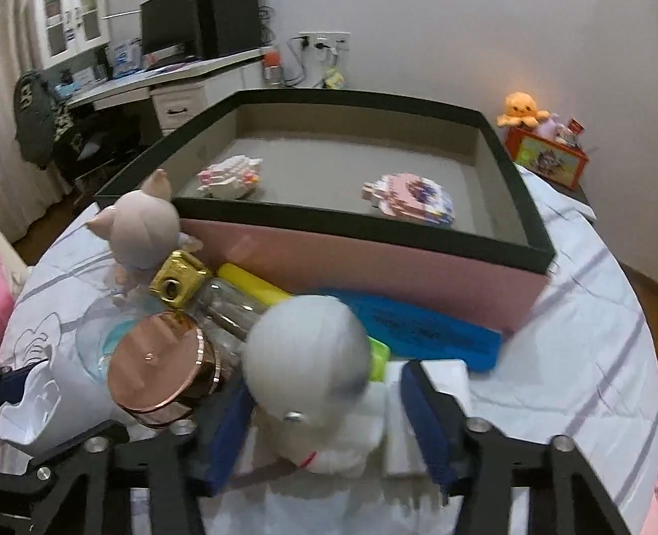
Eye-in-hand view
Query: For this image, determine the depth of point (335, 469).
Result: 0.09 meters
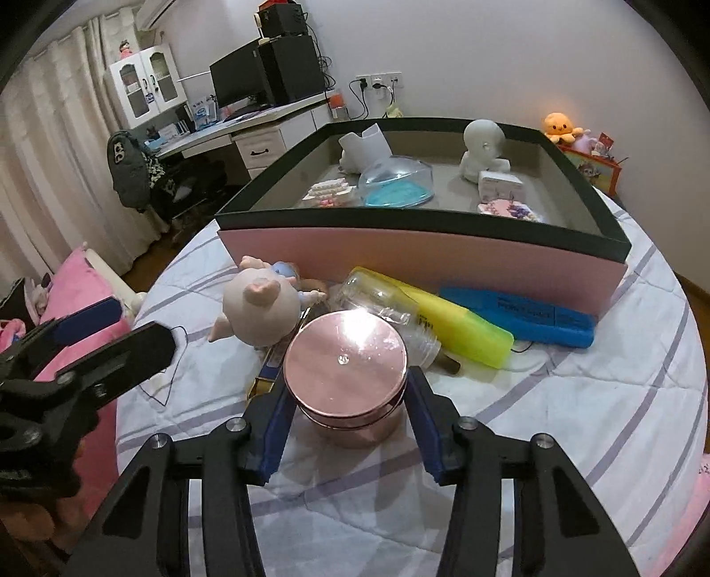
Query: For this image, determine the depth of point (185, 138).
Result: 1.54 meters
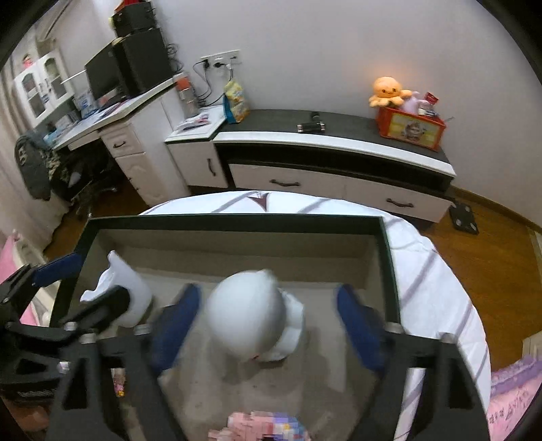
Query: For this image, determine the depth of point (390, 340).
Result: 0.06 meters
